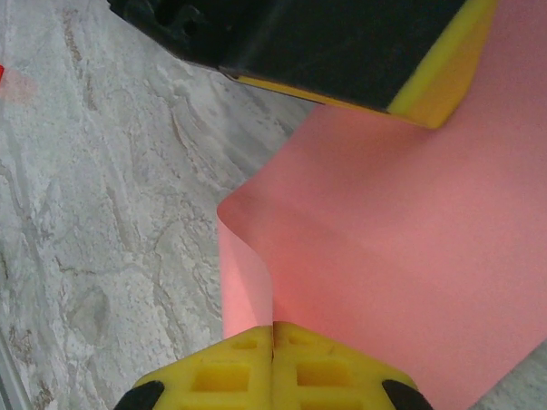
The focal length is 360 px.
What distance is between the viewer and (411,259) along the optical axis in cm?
10.7

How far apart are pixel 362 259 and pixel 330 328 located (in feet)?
0.08

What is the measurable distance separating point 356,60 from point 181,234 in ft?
0.38

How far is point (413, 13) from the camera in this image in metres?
0.07

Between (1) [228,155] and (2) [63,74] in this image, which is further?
(2) [63,74]

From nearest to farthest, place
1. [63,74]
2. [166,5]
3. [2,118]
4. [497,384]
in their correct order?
[166,5]
[497,384]
[63,74]
[2,118]

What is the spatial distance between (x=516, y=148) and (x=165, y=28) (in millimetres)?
95

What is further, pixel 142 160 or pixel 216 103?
pixel 142 160

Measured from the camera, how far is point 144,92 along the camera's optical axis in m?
0.20

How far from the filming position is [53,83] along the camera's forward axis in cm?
26.8

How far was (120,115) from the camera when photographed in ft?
0.69

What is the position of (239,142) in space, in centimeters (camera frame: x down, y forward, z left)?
(-2.7, 15.4, 1.5)

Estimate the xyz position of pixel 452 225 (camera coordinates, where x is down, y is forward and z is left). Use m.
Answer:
(0.006, 0.103, -0.052)

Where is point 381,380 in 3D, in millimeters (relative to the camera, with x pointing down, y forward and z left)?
(31, 63, -19)

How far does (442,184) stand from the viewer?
106mm

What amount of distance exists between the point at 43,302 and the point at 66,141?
4.18 inches

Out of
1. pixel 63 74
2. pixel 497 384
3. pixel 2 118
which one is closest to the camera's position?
pixel 497 384

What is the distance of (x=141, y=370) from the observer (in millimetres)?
159

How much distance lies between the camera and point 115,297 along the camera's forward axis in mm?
179

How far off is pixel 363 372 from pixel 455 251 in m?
0.05

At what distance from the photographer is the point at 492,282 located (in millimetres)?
95

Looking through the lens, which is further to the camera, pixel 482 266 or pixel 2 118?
pixel 2 118

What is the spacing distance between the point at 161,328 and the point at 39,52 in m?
0.27
